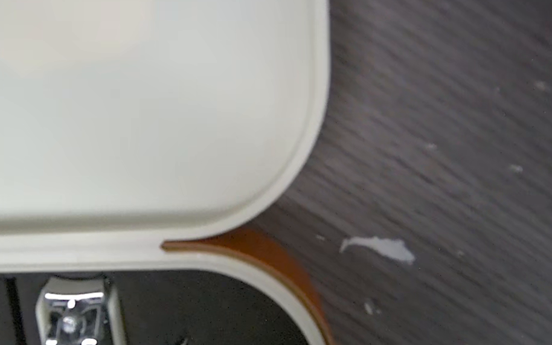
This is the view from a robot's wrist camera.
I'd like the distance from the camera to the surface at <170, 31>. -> Approximately 84mm.
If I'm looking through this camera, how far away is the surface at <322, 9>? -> 83mm, roughly.
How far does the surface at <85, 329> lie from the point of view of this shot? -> Roughly 83mm from the viewpoint.
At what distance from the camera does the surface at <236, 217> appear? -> Around 87mm.
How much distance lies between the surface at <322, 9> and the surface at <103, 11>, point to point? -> Best guess: 45mm.
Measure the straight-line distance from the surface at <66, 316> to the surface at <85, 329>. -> Looks like 5mm.
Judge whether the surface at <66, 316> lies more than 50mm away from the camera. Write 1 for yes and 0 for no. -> 1
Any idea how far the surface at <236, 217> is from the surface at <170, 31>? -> approx 39mm
